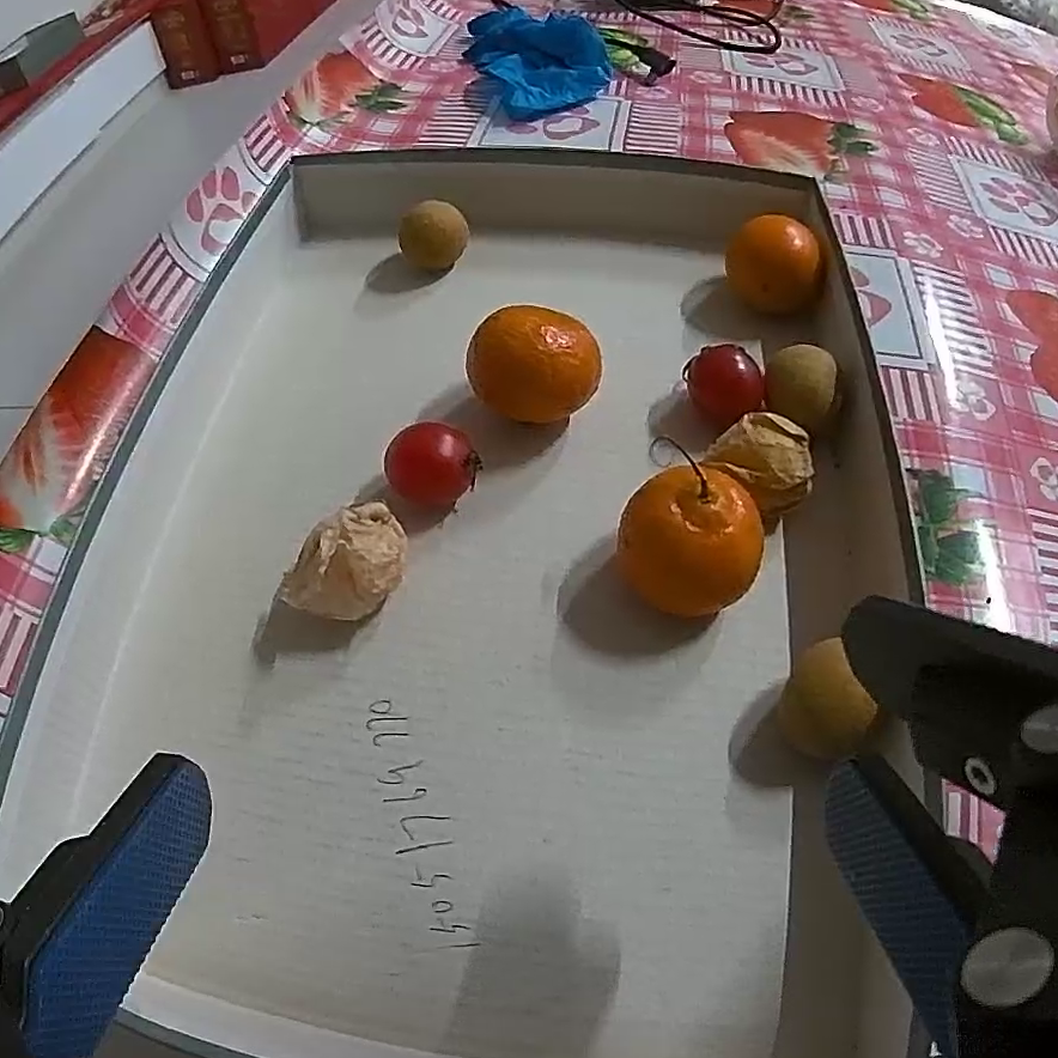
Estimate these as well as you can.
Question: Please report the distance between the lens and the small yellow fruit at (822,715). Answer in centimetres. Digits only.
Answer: 14.8

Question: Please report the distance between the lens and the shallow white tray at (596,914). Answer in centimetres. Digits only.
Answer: 14.6

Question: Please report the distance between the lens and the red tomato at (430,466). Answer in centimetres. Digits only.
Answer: 18.8

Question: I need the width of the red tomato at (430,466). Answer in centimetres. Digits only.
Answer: 2.5

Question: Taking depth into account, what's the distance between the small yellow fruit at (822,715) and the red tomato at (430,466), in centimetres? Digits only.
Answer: 11.3

